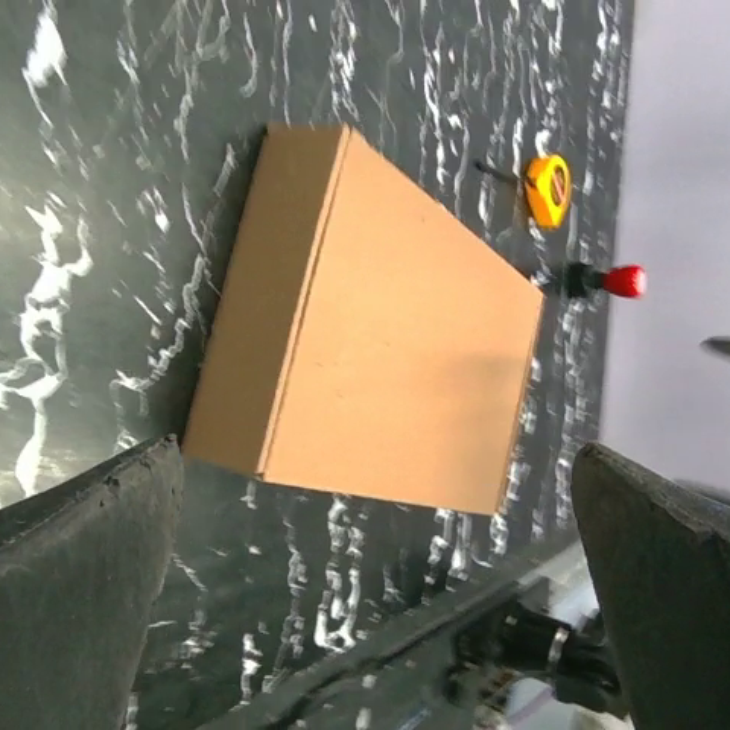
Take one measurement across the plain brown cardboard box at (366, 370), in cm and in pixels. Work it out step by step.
Physical size ≈ 18.0 cm
Opposite edges: (336, 492), (414, 184)
Size in pixels = √((414 - 336)² + (492 - 184)²) = 318 px
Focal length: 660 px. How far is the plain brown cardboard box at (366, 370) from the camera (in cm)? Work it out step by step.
Distance from the camera = focal length × physical size / size in pixels = 660 × 18.0 / 318 = 37.4 cm
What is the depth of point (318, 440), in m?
0.34
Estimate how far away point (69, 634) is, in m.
0.10
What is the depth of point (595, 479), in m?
0.13
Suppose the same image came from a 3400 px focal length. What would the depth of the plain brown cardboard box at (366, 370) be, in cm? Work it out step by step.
Distance from the camera = focal length × physical size / size in pixels = 3400 × 18.0 / 318 = 192.5 cm
